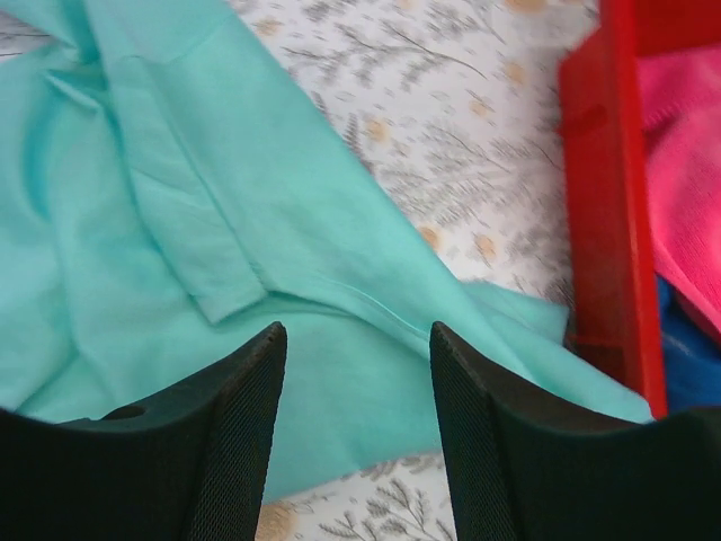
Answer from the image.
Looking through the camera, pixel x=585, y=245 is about 29.1 centimetres away.
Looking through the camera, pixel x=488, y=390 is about 8.8 centimetres away.
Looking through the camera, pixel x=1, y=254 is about 24.4 centimetres away.
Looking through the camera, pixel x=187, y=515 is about 6.8 centimetres away.
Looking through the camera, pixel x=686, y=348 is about 23.8 centimetres away.
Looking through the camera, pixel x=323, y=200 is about 26.3 centimetres away.
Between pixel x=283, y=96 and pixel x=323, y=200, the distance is 7.2 centimetres.
